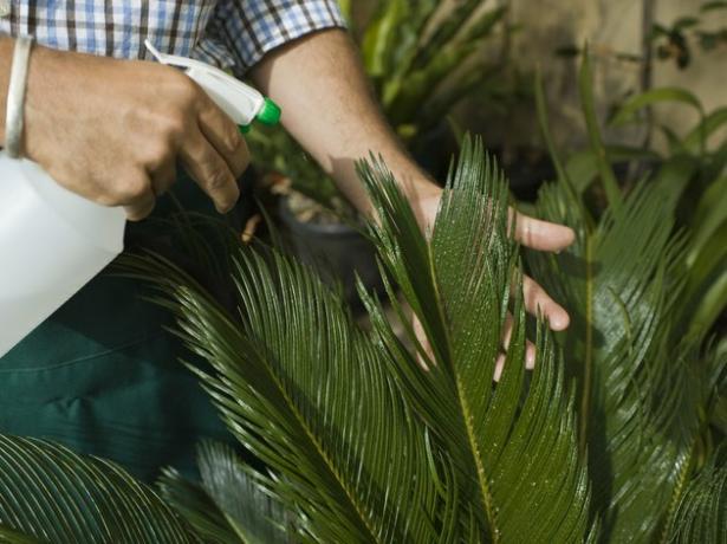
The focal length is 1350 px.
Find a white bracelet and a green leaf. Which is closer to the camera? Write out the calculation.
White bracelet: pixel (17, 96), depth ≈ 73.2 cm
Green leaf: pixel (471, 356), depth ≈ 85.5 cm
Comparison: 73.2 < 85.5
Answer: white bracelet
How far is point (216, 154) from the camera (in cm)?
78.4
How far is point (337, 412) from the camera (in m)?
0.861
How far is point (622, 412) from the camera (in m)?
0.926
